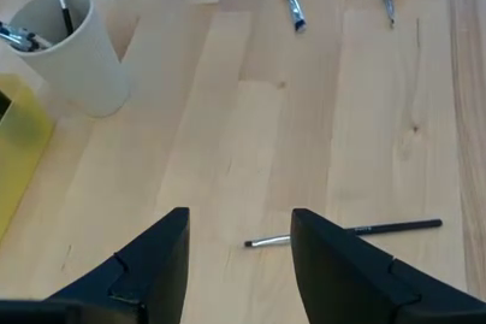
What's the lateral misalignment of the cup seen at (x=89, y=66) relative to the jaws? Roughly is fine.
Left: 11 centimeters.
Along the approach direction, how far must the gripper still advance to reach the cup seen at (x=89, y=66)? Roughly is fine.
~25 centimeters.
